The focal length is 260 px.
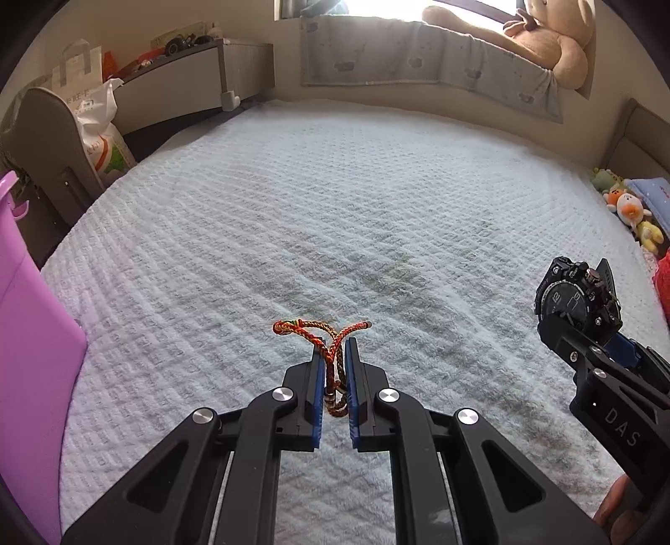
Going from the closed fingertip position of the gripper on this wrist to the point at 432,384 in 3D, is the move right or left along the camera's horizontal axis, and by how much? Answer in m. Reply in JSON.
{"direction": "right", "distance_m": 0.072}

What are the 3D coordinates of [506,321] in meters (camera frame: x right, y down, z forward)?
(0.162, 0.039, 0.203)

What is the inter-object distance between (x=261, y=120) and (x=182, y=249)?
0.561 m

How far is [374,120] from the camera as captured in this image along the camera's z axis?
62.3 centimetres

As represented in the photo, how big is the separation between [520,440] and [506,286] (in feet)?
0.524

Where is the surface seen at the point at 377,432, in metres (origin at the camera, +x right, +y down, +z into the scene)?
(0.012, 0.043, 0.063)

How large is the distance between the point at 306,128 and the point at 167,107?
0.439 metres

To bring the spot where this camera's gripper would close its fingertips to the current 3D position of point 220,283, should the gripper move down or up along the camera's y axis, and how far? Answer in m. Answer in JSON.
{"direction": "up", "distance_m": 0.032}

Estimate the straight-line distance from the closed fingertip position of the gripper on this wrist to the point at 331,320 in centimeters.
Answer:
7.1

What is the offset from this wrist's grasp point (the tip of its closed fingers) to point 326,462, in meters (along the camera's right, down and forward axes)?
(-0.005, 0.079, 0.001)

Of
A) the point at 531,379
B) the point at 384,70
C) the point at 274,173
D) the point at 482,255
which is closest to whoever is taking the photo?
the point at 531,379

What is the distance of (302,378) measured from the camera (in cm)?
8.9

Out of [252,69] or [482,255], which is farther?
[252,69]

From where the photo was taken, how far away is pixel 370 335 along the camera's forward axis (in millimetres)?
194

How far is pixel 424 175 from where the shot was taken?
380 mm

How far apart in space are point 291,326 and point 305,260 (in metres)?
0.120

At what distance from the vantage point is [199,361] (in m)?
0.172

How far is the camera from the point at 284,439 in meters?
0.061

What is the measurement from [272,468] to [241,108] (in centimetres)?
95.6

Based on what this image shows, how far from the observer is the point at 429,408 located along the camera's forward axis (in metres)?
0.156

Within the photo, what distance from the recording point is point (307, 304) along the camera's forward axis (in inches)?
8.30

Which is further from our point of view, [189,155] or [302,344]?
[189,155]

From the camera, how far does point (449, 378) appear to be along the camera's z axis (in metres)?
0.170

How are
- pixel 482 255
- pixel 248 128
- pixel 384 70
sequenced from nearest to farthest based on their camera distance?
pixel 482 255 < pixel 248 128 < pixel 384 70

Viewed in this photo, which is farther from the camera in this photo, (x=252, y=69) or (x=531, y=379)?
(x=252, y=69)

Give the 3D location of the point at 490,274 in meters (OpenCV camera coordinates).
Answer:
(0.167, -0.006, 0.241)

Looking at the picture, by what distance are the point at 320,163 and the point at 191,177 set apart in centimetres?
22.6
